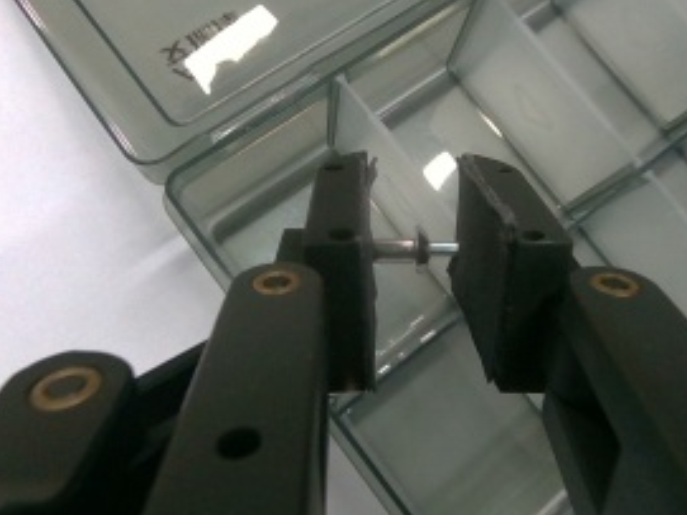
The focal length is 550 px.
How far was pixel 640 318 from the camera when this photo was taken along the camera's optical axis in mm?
70

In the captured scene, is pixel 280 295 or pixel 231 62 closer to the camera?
pixel 280 295

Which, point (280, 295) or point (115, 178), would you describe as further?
point (115, 178)

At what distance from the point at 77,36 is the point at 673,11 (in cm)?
17.5

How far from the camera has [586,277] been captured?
0.080 metres

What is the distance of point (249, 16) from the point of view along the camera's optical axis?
6.76 inches

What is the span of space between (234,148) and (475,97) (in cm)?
7.8

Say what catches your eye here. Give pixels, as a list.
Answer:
- small metal screw [411, 249]

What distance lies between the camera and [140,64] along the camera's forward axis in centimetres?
16.4

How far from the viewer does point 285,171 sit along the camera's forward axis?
16.8 centimetres

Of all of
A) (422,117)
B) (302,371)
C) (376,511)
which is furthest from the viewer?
(422,117)

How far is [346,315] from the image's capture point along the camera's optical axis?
0.293ft

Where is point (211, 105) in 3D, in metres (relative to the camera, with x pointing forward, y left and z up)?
(0.162, 0.038, 0.044)

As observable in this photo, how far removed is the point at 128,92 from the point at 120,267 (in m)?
0.050

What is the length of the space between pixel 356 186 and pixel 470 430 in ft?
0.289

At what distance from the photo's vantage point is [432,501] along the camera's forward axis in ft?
0.495

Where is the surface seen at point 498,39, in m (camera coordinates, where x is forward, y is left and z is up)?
(0.148, -0.043, 0.060)

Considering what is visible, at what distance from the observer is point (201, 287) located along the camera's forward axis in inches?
6.28
